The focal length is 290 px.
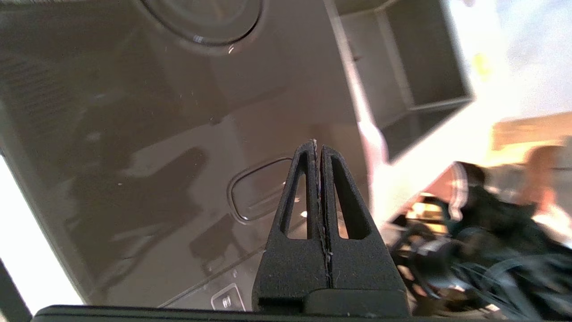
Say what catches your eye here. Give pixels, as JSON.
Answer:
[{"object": "round steam vent", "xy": [201, 22]}, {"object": "rectangular button", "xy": [255, 187]}]

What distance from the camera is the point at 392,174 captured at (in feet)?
1.97

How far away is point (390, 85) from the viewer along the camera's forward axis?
0.94 metres

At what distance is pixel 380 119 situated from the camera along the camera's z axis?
2.900 feet

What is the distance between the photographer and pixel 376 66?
36.66 inches

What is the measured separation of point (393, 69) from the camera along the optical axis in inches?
37.98
